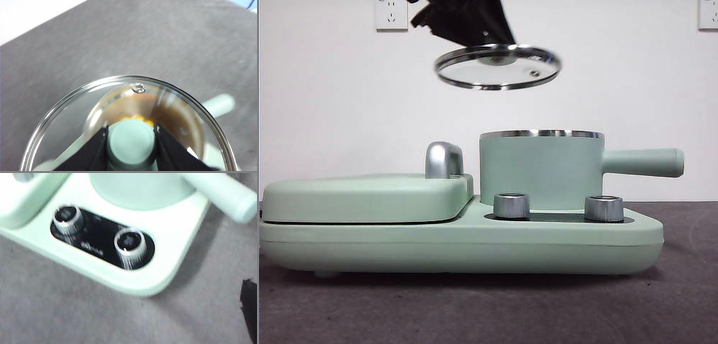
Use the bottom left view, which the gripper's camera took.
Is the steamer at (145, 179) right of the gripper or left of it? right
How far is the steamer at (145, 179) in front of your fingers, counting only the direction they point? 231 millimeters
